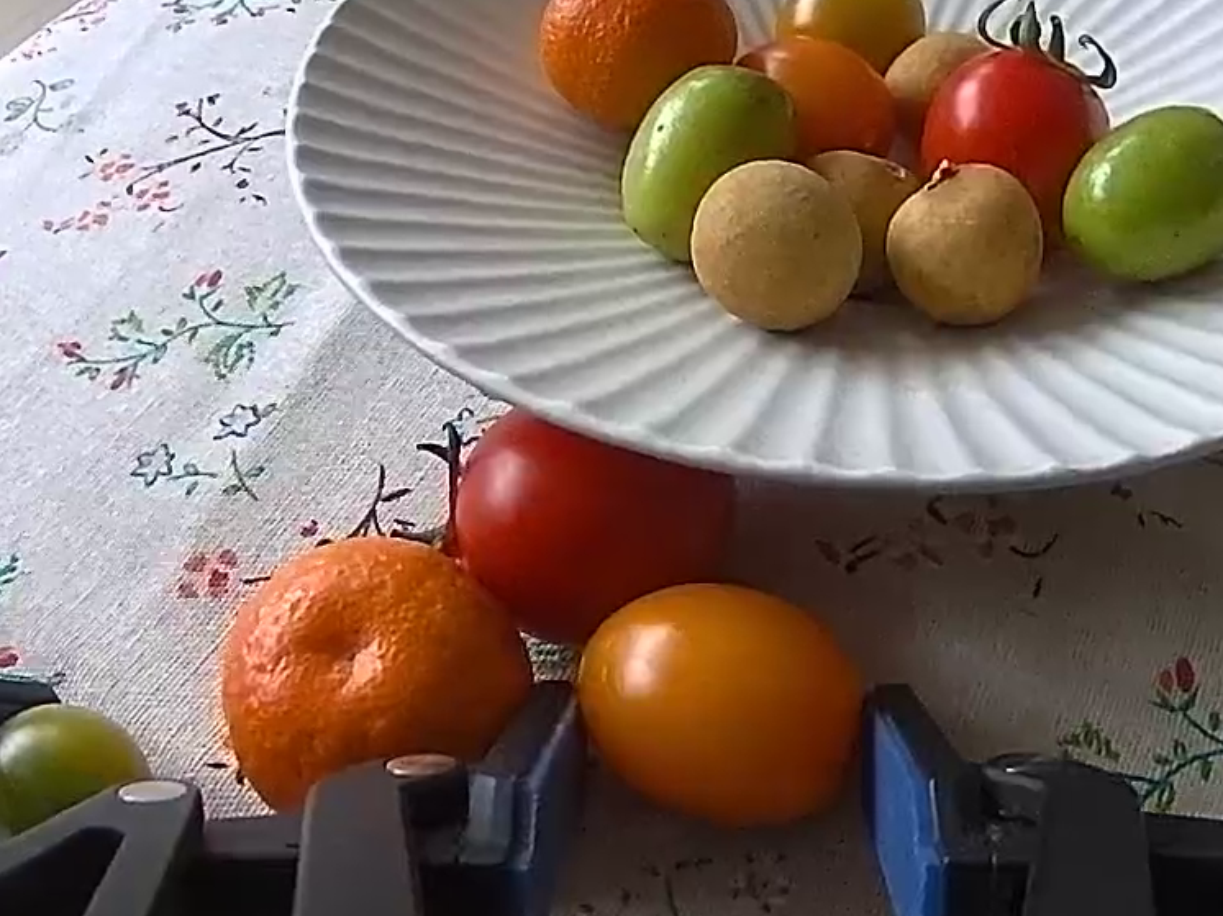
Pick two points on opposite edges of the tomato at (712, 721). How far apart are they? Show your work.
Physical size ≈ 2.7 cm
Endpoints: (683, 812), (755, 590)
Apparent size = sqrt((755 - 683)^2 + (812 - 590)^2) = 233 px
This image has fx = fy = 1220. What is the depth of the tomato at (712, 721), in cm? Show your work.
Depth = focal length * physical size / apparent size = 1220 * 2.7 / 233 = 14.1 cm
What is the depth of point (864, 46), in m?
0.231
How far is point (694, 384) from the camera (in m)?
0.166
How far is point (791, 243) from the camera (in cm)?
17.8
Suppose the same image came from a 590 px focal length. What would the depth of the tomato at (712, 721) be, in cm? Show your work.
Depth = focal length * physical size / apparent size = 590 * 2.7 / 233 = 6.8 cm
